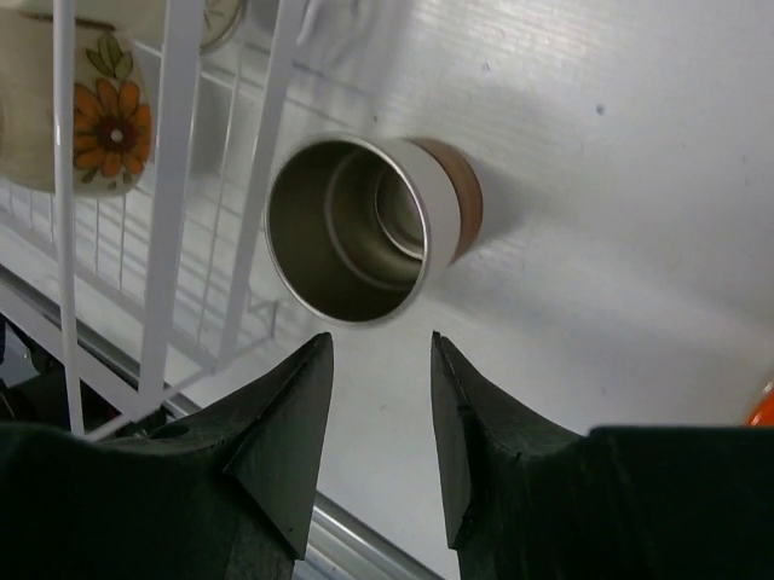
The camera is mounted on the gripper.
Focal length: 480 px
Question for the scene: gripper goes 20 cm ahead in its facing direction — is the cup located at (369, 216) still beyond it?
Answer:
No.
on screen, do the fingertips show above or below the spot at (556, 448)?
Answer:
Above.
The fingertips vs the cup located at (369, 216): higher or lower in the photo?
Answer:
Lower.
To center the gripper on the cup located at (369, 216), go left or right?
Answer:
left
